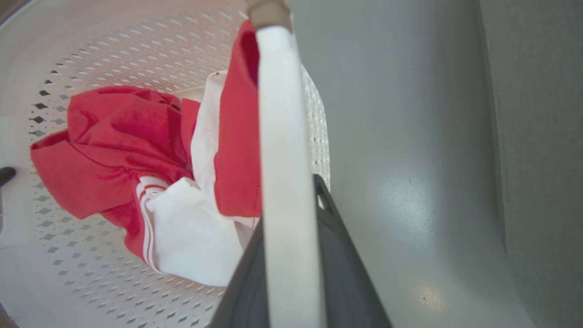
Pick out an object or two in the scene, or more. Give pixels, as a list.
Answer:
- white bar (280,113)

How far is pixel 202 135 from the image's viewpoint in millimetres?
172
